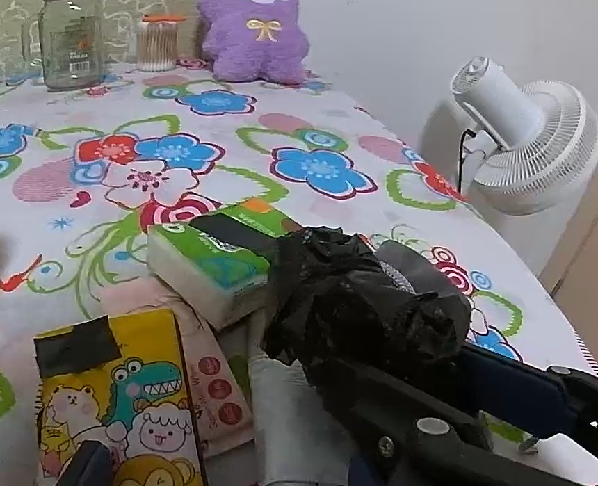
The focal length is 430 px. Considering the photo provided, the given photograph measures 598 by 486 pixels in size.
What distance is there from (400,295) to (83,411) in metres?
0.104

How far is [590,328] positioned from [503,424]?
1132 mm

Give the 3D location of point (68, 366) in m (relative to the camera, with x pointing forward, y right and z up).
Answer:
(0.119, -0.074, -0.038)

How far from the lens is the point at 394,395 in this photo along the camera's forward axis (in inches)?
3.85

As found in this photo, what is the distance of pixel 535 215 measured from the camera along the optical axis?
108.9 cm

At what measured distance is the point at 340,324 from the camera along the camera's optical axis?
0.405ft

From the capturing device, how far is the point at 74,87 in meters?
0.451

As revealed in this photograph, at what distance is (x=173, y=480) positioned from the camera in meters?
0.100

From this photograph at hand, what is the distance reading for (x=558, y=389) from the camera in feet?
0.330

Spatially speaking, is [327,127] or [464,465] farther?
[327,127]

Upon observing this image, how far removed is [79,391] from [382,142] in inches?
14.49

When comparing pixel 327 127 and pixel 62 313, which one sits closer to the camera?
pixel 62 313

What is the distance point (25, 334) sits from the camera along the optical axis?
0.523ft

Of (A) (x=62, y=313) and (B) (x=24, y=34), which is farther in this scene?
(B) (x=24, y=34)

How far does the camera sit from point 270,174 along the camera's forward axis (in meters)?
0.311

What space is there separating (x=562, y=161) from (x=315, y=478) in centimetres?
66.1

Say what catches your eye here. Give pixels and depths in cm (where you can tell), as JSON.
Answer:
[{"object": "purple plush", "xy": [254, 23], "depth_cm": 49.7}, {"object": "white fan", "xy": [522, 138], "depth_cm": 65.9}, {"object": "pink pack", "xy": [220, 395], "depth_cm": 14.8}, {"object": "green tissue pack", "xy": [216, 263], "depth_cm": 17.4}, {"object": "glass jar", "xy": [74, 40]}, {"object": "pale folded bag", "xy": [293, 436], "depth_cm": 12.3}]

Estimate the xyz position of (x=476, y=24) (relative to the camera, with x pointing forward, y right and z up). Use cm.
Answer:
(72.1, 36.1, 44.6)
